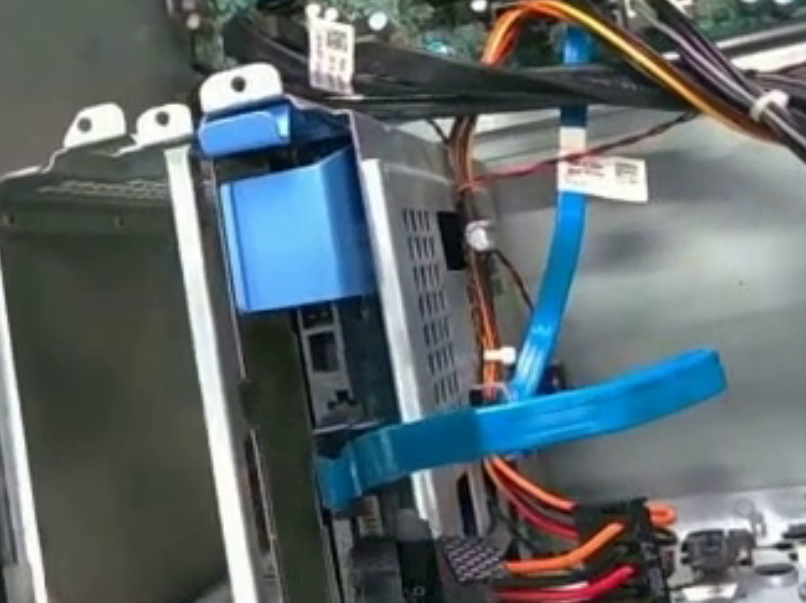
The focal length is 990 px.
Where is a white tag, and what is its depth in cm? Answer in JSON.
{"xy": [618, 179], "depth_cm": 26.9}
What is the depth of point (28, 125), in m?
0.232
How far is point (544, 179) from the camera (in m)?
0.333
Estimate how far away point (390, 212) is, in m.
0.204
